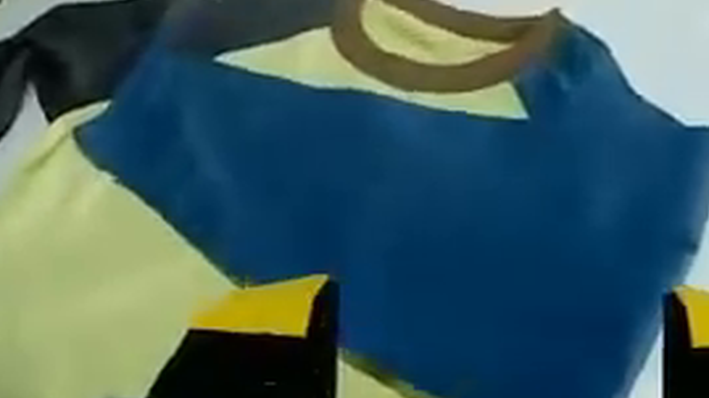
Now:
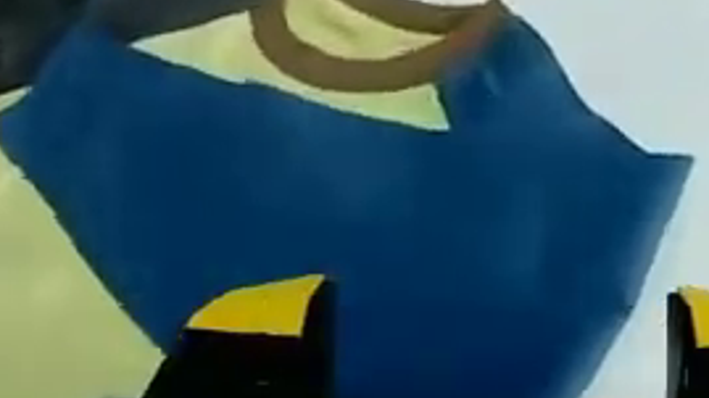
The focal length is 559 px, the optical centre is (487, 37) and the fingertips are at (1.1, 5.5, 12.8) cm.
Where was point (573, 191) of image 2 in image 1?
[638, 161]
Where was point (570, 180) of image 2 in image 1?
[635, 153]
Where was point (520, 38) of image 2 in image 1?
[581, 43]
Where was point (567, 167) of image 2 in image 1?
[632, 143]
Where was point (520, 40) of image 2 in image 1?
[581, 45]
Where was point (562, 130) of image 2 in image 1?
[623, 115]
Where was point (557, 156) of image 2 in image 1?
[621, 136]
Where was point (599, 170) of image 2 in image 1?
[658, 144]
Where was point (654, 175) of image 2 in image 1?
[703, 145]
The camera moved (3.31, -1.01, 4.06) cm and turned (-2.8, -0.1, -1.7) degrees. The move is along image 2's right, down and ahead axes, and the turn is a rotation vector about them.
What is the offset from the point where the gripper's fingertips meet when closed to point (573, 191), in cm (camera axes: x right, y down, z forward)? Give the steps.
In image 1: (638, 161)
Lens distortion: too large to triangulate
Depth ≈ 18.7 cm
Right of the camera ≈ 3.0 cm
Down from the camera ≈ 5.3 cm
From the fingertips = (right, down, depth) - fingertips = (3.0, 5.3, 18.7) - (1.1, 5.5, 12.8) = (1.9, -0.2, 5.9) cm
If I closed now, would that point be between the fingertips? no
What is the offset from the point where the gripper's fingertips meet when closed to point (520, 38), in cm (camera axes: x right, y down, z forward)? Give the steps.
In image 1: (581, 43)
Lens distortion: small
Without the rotation = (581, 43) rotated by (2.8, 0.1, 1.7) degrees = (582, 18)
Parallax in x = 582 - 520 = 62 px
Pixels from centre = 582 - 487 = 95 px
Depth = (focal length * move right - pixels from centre * move ahead) / parallax = (559 * 3.31 - 95 * 4.06) / 62 = (1850.29 - 385.7) / 62 = 1464.59 / 62 = 23.6 cm
Right of the camera = (x - centre x) * depth / focal length = (520 - 487) * 23.6 / 559 = 1.4 cm
Down from the camera = (y - centre y) * depth / focal length = (38 - 37) * 23.6 / 559 = 0.0 cm
From the fingertips = (right, down, depth) - fingertips = (1.4, 0.0, 23.6) - (1.1, 5.5, 12.8) = (0.3, -5.5, 10.8) cm
If I closed now, would that point be between the fingertips? no
